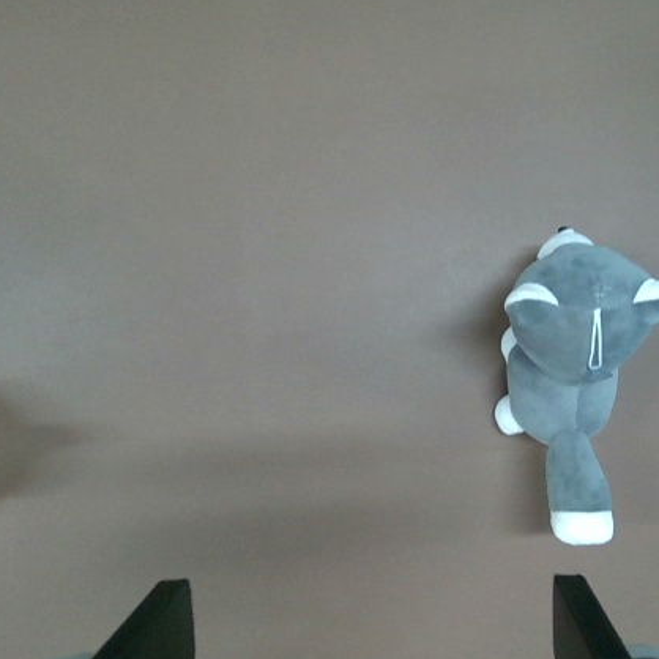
In tool terms, how much left/right and up/down until the tool tip points at the husky plush near (x=579, y=369)? Reply in plain English. Answer: You point straight at the husky plush near (x=579, y=369) after moving 14.8 centimeters to the right and 1.6 centimeters up.
